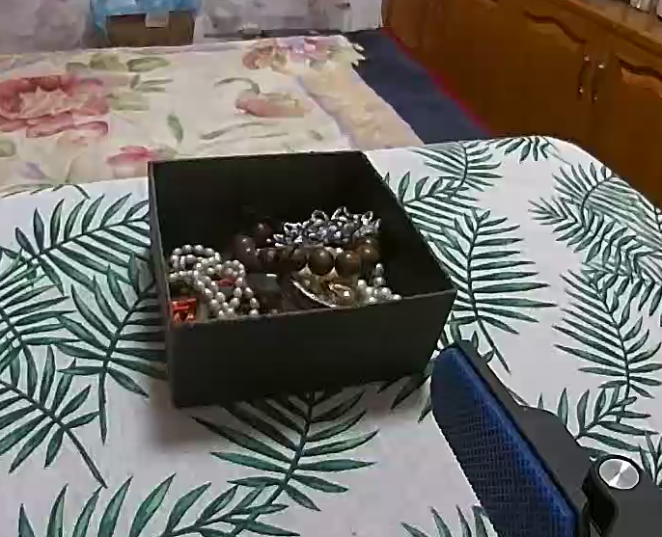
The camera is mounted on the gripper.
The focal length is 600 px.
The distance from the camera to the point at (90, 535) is 20.3cm.
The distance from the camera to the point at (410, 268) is 30.4cm.
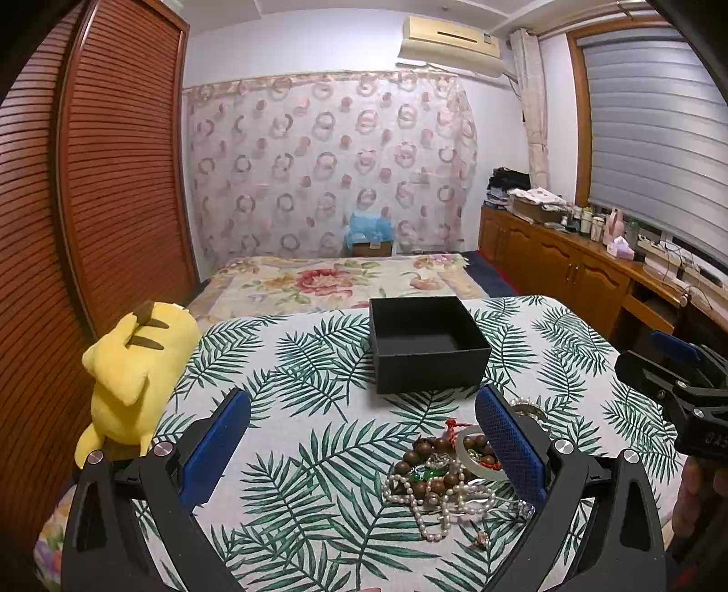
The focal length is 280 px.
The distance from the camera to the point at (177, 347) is 55.6cm.
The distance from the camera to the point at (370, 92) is 165.0cm.
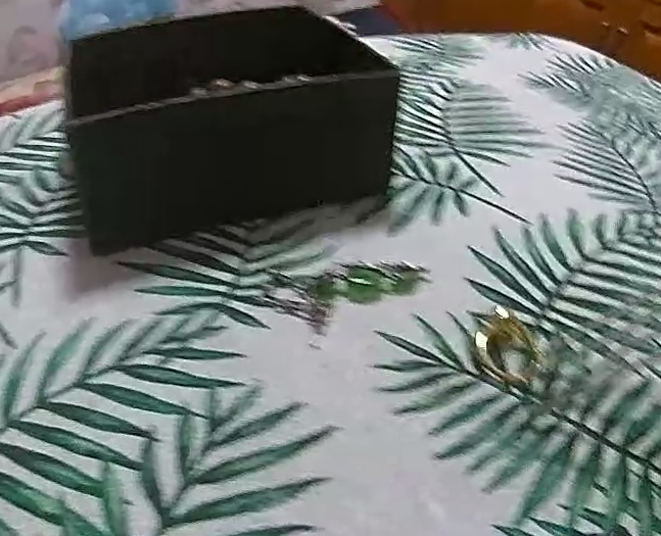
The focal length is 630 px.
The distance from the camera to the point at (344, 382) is 18.2cm.
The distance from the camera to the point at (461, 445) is 16.3cm.
